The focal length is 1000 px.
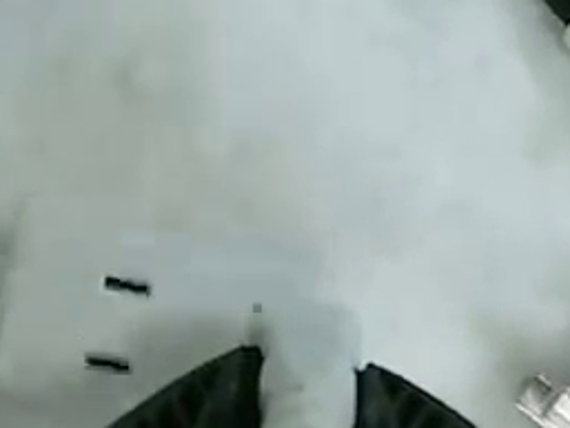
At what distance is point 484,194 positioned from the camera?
17.2cm

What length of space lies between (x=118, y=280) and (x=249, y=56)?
47 mm

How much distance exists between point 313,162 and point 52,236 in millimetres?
45

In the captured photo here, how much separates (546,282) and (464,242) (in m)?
0.015

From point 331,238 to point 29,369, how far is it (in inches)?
2.09

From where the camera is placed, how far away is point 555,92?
0.176m

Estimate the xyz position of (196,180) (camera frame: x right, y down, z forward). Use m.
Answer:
(-0.015, -0.006, 0.172)

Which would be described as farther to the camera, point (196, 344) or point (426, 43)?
point (426, 43)

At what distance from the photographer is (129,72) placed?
176 mm

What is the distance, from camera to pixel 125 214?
0.559 ft

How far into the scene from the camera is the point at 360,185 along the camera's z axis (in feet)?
0.565

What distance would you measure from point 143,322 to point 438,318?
49 millimetres

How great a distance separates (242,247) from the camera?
16.5 centimetres

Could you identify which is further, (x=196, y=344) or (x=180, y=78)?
(x=180, y=78)

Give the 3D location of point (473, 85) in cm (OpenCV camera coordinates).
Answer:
(3.3, -2.2, 17.6)

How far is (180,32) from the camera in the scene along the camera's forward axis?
0.582 feet

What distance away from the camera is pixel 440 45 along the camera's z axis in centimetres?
17.7

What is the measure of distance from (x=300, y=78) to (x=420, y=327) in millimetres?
48

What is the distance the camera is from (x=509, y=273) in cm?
17.0

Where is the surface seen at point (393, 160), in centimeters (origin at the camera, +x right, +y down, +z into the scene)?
(1.9, -0.9, 17.3)
